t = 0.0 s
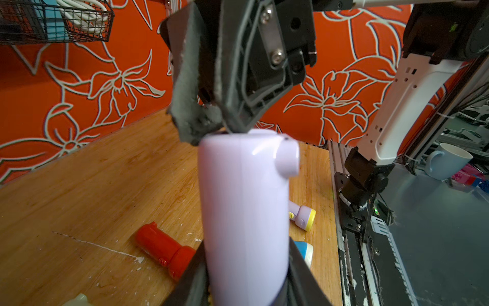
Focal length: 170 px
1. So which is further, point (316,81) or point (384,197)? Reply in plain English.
Of point (316,81) and point (384,197), the more distant from the viewpoint is point (316,81).
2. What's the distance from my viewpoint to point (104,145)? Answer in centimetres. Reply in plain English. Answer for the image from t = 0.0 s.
Point (104,145) lies at roughly 51.5 cm from the camera.
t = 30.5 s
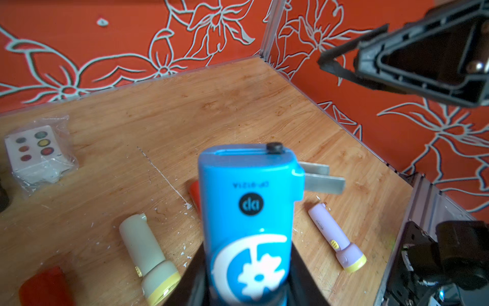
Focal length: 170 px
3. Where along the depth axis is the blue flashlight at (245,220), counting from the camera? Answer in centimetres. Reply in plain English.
In this image, the depth of the blue flashlight at (245,220) is roughly 5.9 cm.
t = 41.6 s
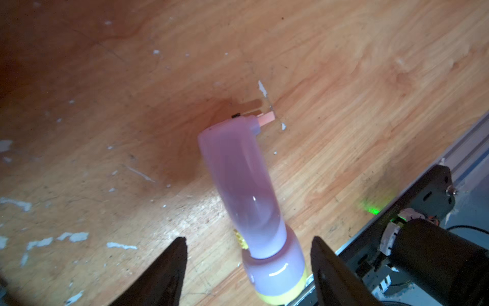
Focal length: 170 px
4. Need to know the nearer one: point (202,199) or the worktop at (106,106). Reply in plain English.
In the depth comparison of point (202,199) and the worktop at (106,106), the closer one is the worktop at (106,106).
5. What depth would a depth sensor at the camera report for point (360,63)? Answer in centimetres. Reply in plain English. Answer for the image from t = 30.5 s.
In camera coordinates, point (360,63) has a depth of 13.2 cm.
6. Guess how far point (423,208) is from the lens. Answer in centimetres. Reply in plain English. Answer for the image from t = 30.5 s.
The depth of point (423,208) is 48.4 cm.
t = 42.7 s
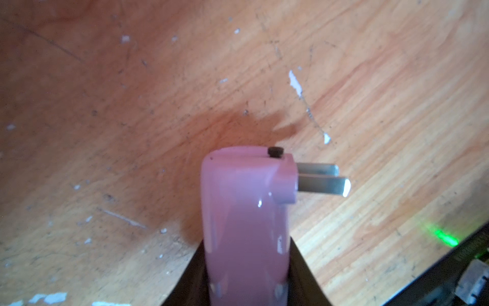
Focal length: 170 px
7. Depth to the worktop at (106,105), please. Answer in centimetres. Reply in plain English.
Along the camera's viewing axis, the worktop at (106,105) is 7.0 cm out.
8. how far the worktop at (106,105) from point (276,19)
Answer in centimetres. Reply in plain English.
A string stretched from the worktop at (106,105) to point (276,19) would measure 7.9 cm.
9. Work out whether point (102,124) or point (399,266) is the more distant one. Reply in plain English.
Ranking point (102,124) and point (399,266) by depth, the farther comes out as point (399,266).
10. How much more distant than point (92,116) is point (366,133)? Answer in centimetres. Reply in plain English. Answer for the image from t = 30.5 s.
The depth gap between point (92,116) and the farther point (366,133) is 24.9 cm.
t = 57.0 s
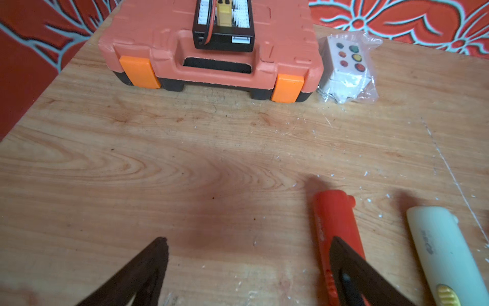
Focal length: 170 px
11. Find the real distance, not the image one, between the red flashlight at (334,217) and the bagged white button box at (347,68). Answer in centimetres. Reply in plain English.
Measured in 3D, the distance from the red flashlight at (334,217) to the bagged white button box at (347,68) is 19.1 cm.
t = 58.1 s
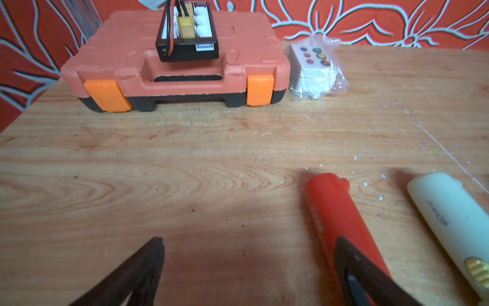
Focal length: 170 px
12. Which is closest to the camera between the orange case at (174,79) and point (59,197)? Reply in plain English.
Of the orange case at (174,79) and point (59,197), nearest the camera position is point (59,197).
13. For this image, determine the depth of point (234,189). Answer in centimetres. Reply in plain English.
The z-distance from the camera to point (234,189) is 17.6 cm.
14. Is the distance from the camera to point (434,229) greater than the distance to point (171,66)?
Nope.
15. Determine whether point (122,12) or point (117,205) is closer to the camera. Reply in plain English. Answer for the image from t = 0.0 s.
Between point (122,12) and point (117,205), the one that comes first in depth is point (117,205).
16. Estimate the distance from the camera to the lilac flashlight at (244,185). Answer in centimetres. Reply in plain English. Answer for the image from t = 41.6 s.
Looking through the camera, the lilac flashlight at (244,185) is about 10.2 cm away.
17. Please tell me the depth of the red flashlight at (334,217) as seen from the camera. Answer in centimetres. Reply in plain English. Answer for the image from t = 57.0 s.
Along the camera's viewing axis, the red flashlight at (334,217) is 16.1 cm out.
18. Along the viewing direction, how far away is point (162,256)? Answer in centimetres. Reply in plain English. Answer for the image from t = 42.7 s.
The camera is separated from point (162,256) by 9.1 cm.
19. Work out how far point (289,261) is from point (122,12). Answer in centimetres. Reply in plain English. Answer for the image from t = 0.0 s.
The distance of point (289,261) from point (122,12) is about 73.3 cm.
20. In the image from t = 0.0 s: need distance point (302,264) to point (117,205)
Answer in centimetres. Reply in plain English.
Between point (302,264) and point (117,205), the distance is 43.2 cm.
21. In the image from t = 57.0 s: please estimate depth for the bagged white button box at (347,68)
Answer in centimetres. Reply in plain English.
The distance from the camera to the bagged white button box at (347,68) is 24.0 cm.
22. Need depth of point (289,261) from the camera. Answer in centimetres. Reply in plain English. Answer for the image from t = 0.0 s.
From where the picture was taken, point (289,261) is about 7.8 cm away.
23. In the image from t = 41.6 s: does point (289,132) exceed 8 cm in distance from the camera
Yep.
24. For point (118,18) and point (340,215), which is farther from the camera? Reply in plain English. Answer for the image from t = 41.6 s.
Looking at point (118,18) and point (340,215), the one further back is point (340,215).
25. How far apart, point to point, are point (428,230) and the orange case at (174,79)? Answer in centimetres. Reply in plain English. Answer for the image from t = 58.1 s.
Point (428,230) and the orange case at (174,79) sit about 31.3 cm from each other.
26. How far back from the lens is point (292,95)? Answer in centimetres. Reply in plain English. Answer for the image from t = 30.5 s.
Point (292,95) is at a depth of 64.8 cm.
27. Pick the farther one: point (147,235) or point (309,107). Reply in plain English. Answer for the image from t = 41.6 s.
Of point (147,235) and point (309,107), the more remote from the camera is point (309,107).
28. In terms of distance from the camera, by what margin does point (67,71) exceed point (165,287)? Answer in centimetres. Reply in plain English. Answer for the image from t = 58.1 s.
The additional distance from the camera to point (67,71), beyond point (165,287), is 5.5 cm.
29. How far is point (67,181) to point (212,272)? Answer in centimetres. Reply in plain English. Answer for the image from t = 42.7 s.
From point (67,181) to point (212,272) it is 7.2 cm.
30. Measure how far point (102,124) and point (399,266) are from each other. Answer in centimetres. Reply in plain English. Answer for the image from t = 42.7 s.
The real-world distance between point (102,124) and point (399,266) is approximately 21.2 cm.
